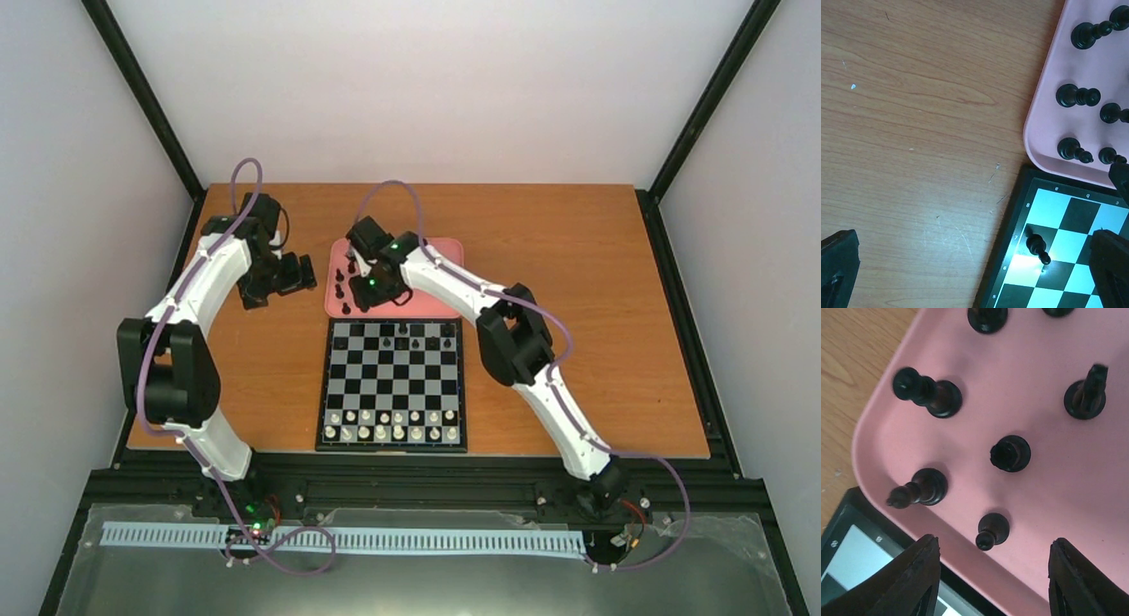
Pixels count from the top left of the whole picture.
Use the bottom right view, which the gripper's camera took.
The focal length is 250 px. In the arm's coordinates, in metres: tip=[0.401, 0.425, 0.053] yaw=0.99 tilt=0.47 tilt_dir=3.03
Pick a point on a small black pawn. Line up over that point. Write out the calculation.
Small black pawn: pixel (992, 530)
Going straight down, the gripper lands at: (1008, 531)
Error right in the image ≈ -0.006 m
Error up in the image ≈ 0.002 m
Image right, in the arm's axes = (cos(yaw), sin(yaw)) = (cos(0.99), sin(0.99)) = (0.549, 0.836)
Image up, in the arm's axes = (-sin(yaw), cos(yaw)) = (-0.836, 0.549)
Move = error right × image right + error up × image up = -0.006 × (0.549, 0.836) + 0.002 × (-0.836, 0.549) = (-0.005, -0.004) m
New position = tip + move = (0.401, 0.425) + (-0.005, -0.004) = (0.396, 0.421) m
Distance to move = √((-0.005)² + (-0.004)²) = 0.006 m
Lined up before the move (within 0.02 m)? 0.006 < 0.02, so yes
